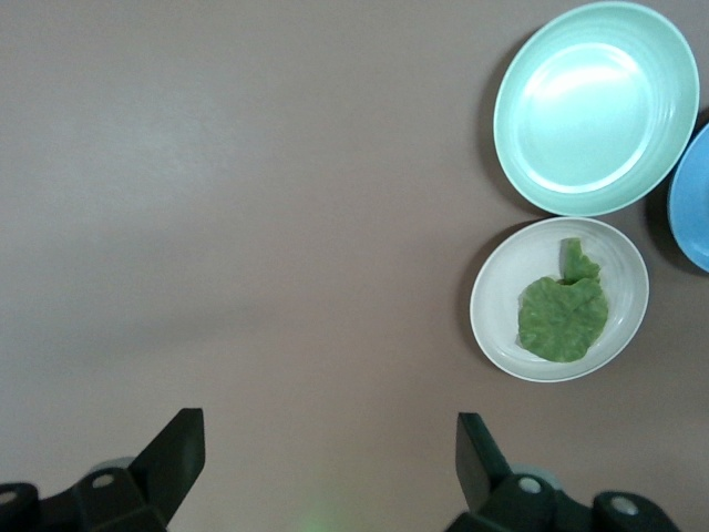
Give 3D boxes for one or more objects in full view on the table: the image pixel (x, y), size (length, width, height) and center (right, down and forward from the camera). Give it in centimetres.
white plate: [532, 253]; [19.7, 19.3, 2.1]; [23.4, 4.3, 49.2] cm

